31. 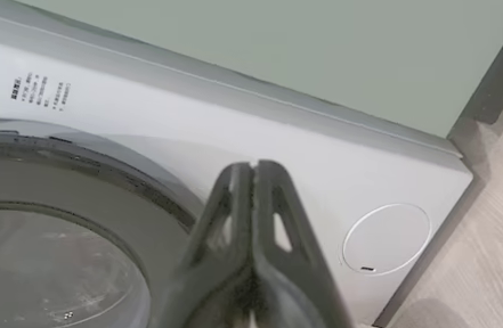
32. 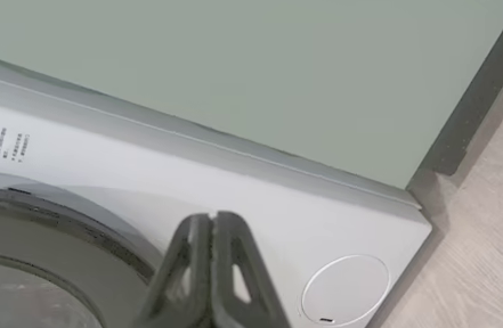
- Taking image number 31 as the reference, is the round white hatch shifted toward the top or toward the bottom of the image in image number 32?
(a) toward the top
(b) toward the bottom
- (b) toward the bottom
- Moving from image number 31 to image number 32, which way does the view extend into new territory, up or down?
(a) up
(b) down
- (a) up
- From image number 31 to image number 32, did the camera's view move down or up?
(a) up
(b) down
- (a) up
